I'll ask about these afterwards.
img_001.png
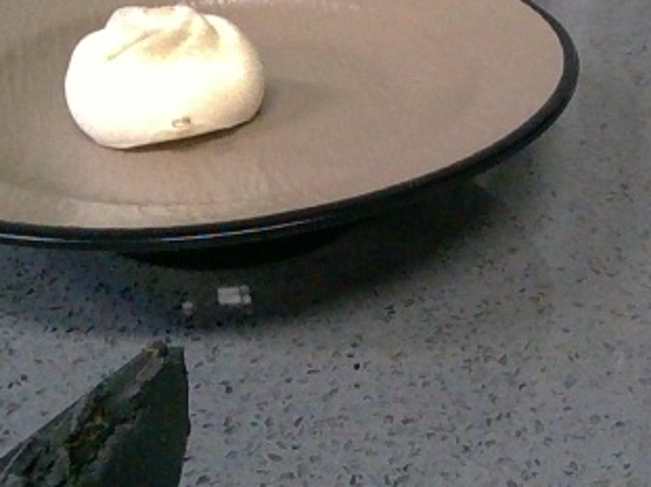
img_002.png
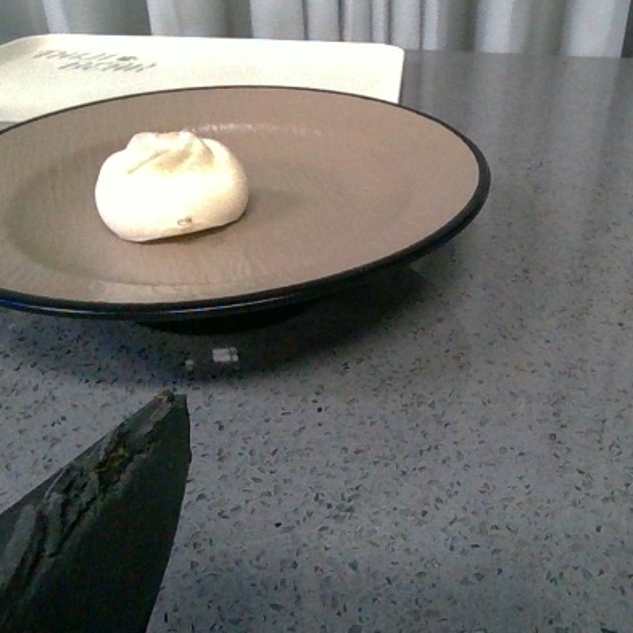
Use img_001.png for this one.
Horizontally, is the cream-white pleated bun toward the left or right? left
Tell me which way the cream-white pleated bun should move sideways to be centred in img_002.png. right
